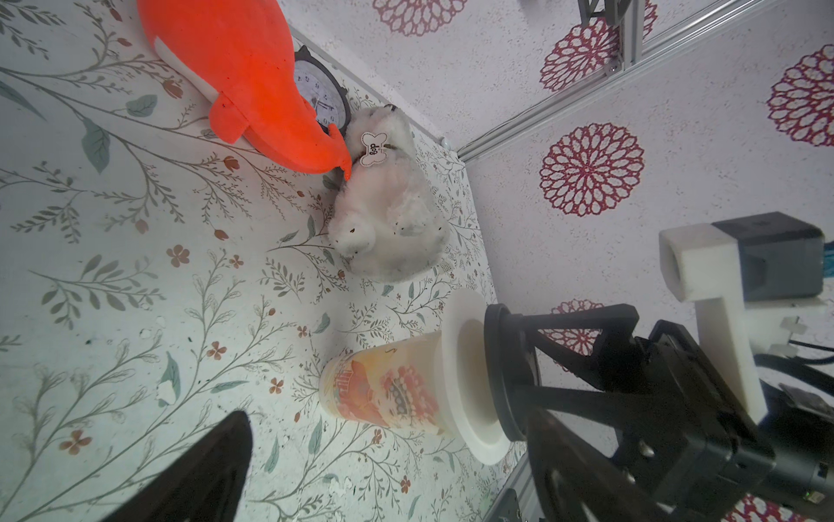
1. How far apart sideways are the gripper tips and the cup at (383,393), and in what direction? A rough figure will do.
Left: 1 cm
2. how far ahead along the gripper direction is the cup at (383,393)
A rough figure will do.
11 cm
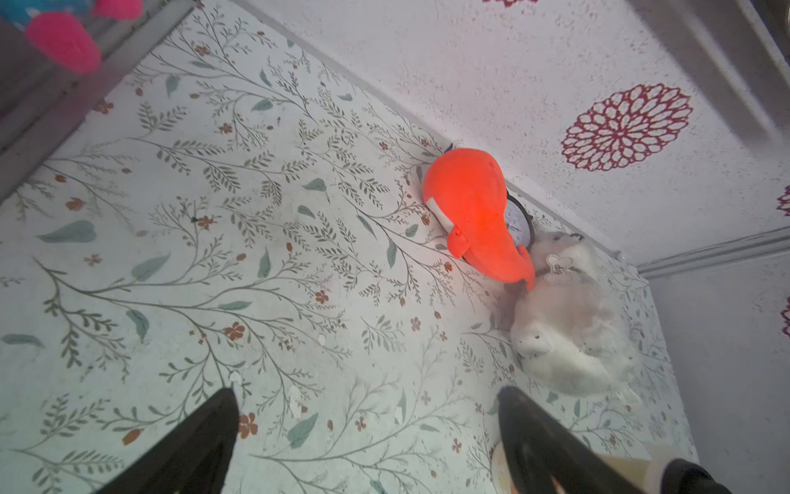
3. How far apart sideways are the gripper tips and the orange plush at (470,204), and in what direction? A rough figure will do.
Right: 12 cm
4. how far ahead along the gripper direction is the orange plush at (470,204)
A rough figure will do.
28 cm
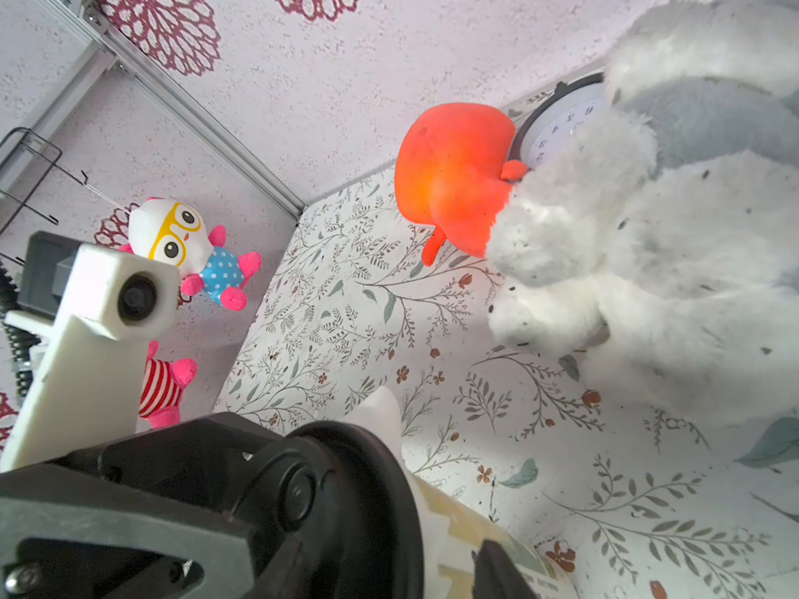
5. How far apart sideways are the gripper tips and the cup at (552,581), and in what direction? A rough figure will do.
Right: 8 cm
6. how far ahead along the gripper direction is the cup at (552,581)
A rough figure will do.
6 cm
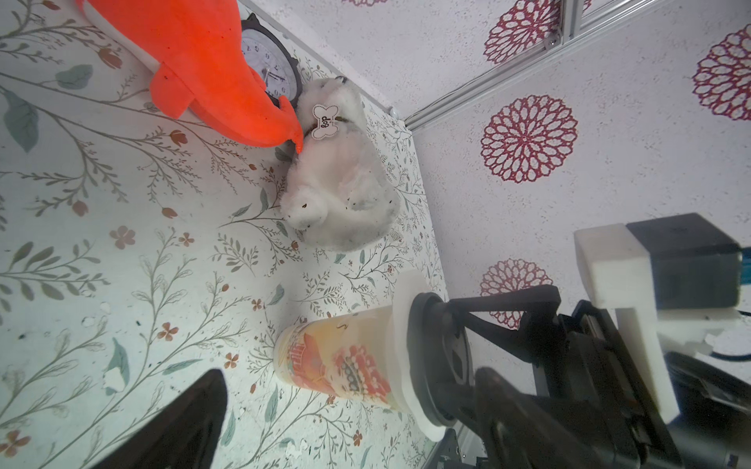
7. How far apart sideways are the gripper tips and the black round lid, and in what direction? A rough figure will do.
Right: 5 cm
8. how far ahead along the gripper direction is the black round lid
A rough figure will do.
7 cm
